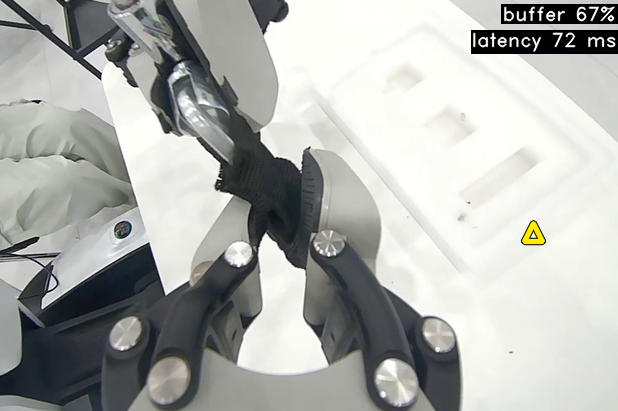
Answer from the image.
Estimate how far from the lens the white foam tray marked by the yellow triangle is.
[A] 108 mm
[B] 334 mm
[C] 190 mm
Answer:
B
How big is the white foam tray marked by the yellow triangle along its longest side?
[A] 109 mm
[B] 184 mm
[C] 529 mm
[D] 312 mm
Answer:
D
